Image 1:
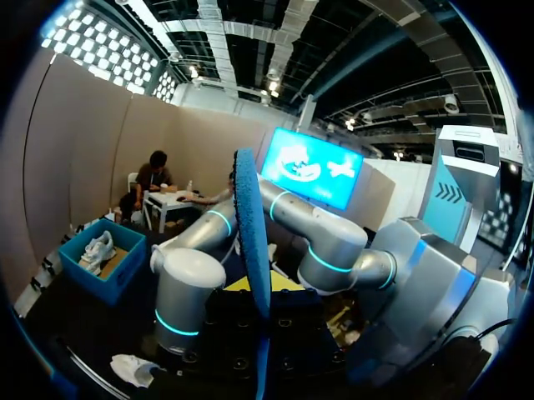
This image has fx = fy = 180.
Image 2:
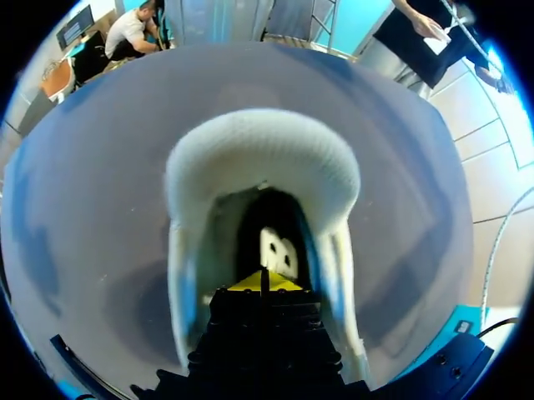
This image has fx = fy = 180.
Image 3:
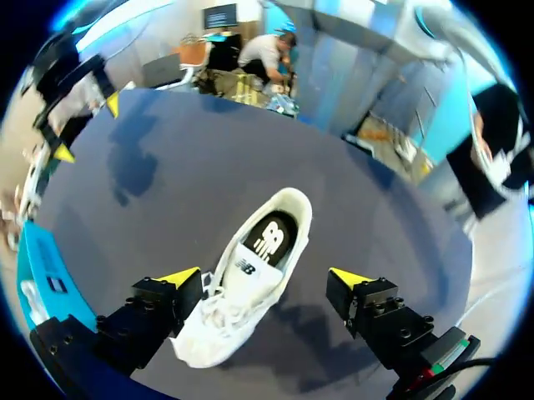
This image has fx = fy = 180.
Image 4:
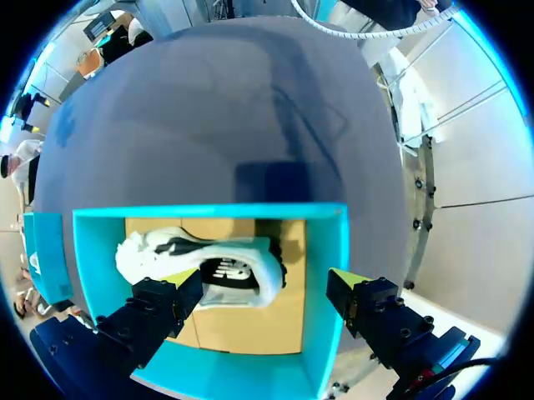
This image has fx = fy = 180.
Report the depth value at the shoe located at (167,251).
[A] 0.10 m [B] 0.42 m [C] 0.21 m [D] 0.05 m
[C]
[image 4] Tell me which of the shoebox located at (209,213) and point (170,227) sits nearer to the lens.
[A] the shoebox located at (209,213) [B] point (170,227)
[A]
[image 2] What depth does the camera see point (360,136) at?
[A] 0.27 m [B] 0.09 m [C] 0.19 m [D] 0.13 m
[C]
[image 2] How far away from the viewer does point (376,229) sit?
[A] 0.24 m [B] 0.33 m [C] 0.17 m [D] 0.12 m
[C]
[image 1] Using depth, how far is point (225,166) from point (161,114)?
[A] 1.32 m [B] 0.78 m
[A]
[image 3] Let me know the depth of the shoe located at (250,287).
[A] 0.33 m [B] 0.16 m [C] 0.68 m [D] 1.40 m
[B]
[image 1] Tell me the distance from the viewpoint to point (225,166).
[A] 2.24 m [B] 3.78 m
[A]
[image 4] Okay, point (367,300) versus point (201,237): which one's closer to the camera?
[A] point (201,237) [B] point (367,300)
[B]
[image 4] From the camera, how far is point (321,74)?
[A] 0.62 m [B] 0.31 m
[B]
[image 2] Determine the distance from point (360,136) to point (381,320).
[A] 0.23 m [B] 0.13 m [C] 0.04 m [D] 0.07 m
[A]
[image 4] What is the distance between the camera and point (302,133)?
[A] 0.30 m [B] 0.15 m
[A]
